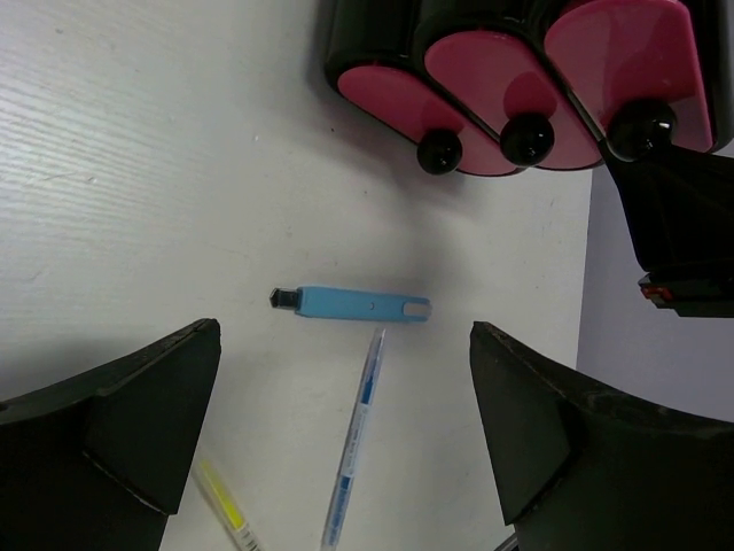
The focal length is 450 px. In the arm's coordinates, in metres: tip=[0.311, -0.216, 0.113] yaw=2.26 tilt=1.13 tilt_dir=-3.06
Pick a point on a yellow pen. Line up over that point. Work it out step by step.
Yellow pen: at (208, 476)
Spot straight below the gripper: (188, 309)
Error right in the image ≈ 0.009 m
Error up in the image ≈ -0.085 m
Image right, in the arm's axes = (cos(yaw), sin(yaw)) = (cos(2.26), sin(2.26)) = (-0.636, 0.772)
Image up, in the arm's axes = (-sin(yaw), cos(yaw)) = (-0.772, -0.636)
Move = error right * image right + error up * image up = 0.009 * (-0.636, 0.772) + (-0.085) * (-0.772, -0.636) = (0.060, 0.061) m
New position = tip + move = (0.311, -0.216) + (0.060, 0.061) = (0.371, -0.155) m
Length of the move = sqrt(0.060^2 + 0.061^2) = 0.086 m
Lined up already (within 0.02 m)? 0.086 >= 0.02, so no
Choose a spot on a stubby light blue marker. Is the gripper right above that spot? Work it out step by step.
Stubby light blue marker: at (329, 303)
Spot straight below the gripper: (188, 309)
Error right in the image ≈ 0.087 m
Error up in the image ≈ -0.003 m
Image right, in the arm's axes = (cos(yaw), sin(yaw)) = (cos(2.26), sin(2.26)) = (-0.636, 0.772)
Image up, in the arm's axes = (-sin(yaw), cos(yaw)) = (-0.772, -0.636)
Move = error right * image right + error up * image up = 0.087 * (-0.636, 0.772) + (-0.003) * (-0.772, -0.636) = (-0.053, 0.069) m
New position = tip + move = (0.311, -0.216) + (-0.053, 0.069) = (0.258, -0.147) m
Length of the move = sqrt((-0.053)^2 + 0.069^2) = 0.087 m
Lined up (within 0.02 m)? 0.087 >= 0.02, so no
